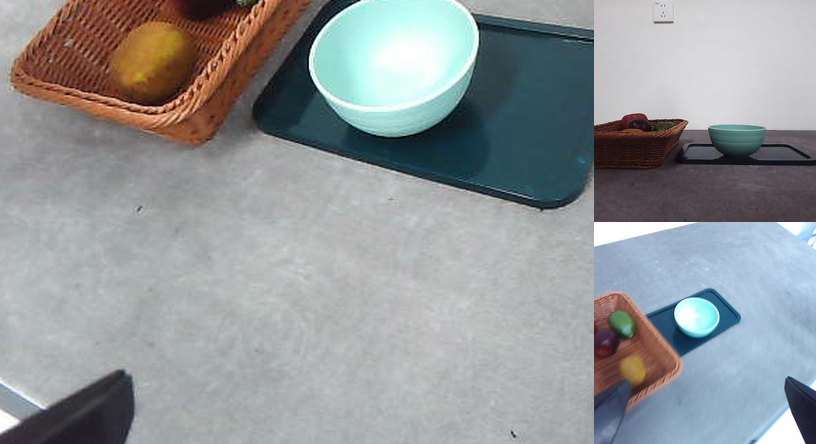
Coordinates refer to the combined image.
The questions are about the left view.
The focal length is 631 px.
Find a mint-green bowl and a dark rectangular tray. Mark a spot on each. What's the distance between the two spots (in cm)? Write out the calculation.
Mint-green bowl: at (393, 59), depth ≈ 49.5 cm
Dark rectangular tray: at (542, 114), depth ≈ 45.6 cm
Gap in the image plane ≈ 11.7 cm
Depth gap = 49.5 - 45.6 = 3.9 cm
Total distance = sqrt(gap in the image plane^2 + depth gap^2) = sqrt(11.7^2 + 3.9^2) = 12.3 cm
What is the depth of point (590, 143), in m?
0.431
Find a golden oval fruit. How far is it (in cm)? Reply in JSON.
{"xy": [152, 62], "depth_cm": 49.4}
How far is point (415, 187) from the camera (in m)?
0.450
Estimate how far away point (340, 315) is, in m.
0.405
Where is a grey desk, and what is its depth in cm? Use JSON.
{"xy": [368, 339], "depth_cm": 39.2}
